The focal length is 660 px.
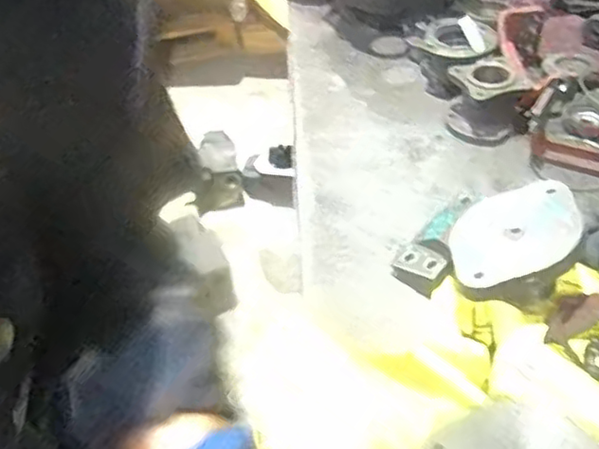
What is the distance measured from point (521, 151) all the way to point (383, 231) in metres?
0.238

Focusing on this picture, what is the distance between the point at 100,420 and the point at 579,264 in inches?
21.97

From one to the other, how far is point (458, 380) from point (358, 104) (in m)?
0.506

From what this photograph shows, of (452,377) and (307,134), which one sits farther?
(307,134)

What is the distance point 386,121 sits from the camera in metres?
0.951

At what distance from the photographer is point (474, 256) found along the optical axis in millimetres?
632

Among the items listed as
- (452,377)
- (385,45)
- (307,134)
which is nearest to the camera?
(452,377)

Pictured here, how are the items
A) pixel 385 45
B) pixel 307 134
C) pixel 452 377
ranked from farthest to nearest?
1. pixel 385 45
2. pixel 307 134
3. pixel 452 377

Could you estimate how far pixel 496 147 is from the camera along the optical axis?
0.858 m

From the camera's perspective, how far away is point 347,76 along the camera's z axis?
3.445 ft

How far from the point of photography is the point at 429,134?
91.9 cm

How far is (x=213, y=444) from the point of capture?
0.936ft

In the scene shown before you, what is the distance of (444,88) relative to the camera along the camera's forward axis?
0.992 meters

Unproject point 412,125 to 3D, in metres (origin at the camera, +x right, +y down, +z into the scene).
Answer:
(0.169, -0.146, 0.940)

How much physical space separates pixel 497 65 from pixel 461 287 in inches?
14.79

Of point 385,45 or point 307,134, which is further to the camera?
point 385,45

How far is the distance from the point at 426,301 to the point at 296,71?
50.8 cm

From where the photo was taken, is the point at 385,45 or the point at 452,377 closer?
the point at 452,377

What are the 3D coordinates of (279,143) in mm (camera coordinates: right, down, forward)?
(-47, -235, 1900)

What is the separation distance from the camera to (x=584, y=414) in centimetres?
56.1

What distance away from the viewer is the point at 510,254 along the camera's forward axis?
619 mm

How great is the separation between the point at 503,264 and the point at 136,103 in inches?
16.70

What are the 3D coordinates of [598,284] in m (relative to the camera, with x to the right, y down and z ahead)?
(0.322, 0.065, 0.669)
